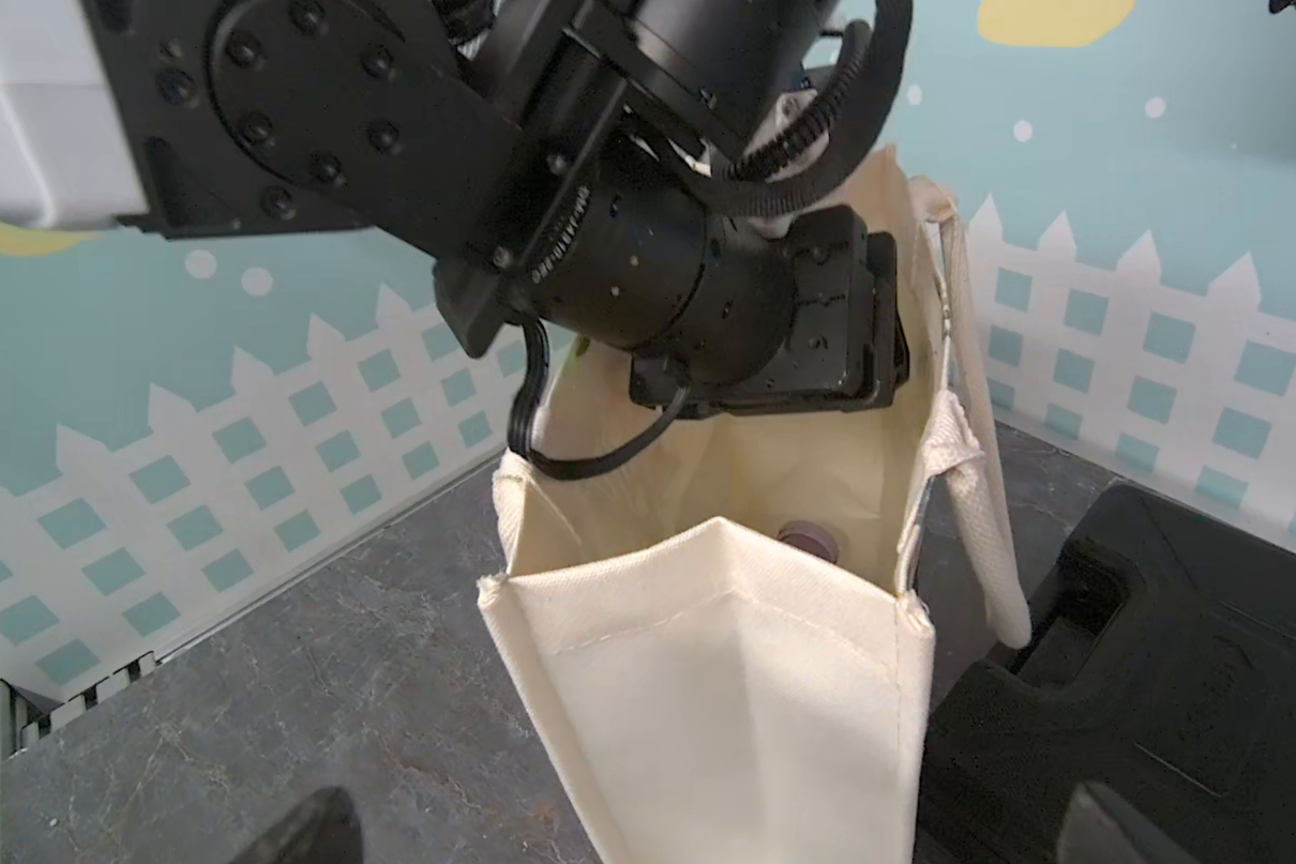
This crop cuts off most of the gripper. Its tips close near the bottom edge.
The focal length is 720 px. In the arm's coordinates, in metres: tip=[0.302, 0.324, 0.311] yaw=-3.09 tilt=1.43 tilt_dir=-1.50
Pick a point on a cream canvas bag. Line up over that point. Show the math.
Cream canvas bag: at (720, 666)
Going straight down, the gripper lands: below the picture
Error right in the picture ≈ -0.011 m
Error up in the picture ≈ 0.100 m
Picture right, in the arm's axes = (cos(yaw), sin(yaw)) = (cos(-3.09), sin(-3.09)) = (-0.999, -0.052)
Picture up, in the arm's axes = (-sin(yaw), cos(yaw)) = (0.052, -0.999)
Move = error right × picture right + error up × picture up = -0.011 × (-0.999, -0.052) + 0.100 × (0.052, -0.999) = (0.016, -0.099) m
Target = tip + move = (0.302, 0.324) + (0.016, -0.099) = (0.318, 0.225) m
Length of the move = √(0.016² + (-0.099)²) = 0.100 m
Already lined up (within 0.02 m)? 0.100 ≥ 0.02, so no
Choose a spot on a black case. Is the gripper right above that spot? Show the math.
Black case: at (1283, 707)
Going straight down, the gripper lands: below the picture
Error right in the picture ≈ 0.236 m
Error up in the picture ≈ 0.162 m
Picture right, in the arm's axes = (cos(yaw), sin(yaw)) = (cos(-3.09), sin(-3.09)) = (-0.999, -0.052)
Picture up, in the arm's axes = (-sin(yaw), cos(yaw)) = (0.052, -0.999)
Move = error right × picture right + error up × picture up = 0.236 × (-0.999, -0.052) + 0.162 × (0.052, -0.999) = (-0.227, -0.174) m
Target = tip + move = (0.302, 0.324) + (-0.227, -0.174) = (0.075, 0.150) m
Length of the move = √((-0.227)² + (-0.174)²) = 0.286 m
Lined up (within 0.02 m)? 0.286 ≥ 0.02, so no
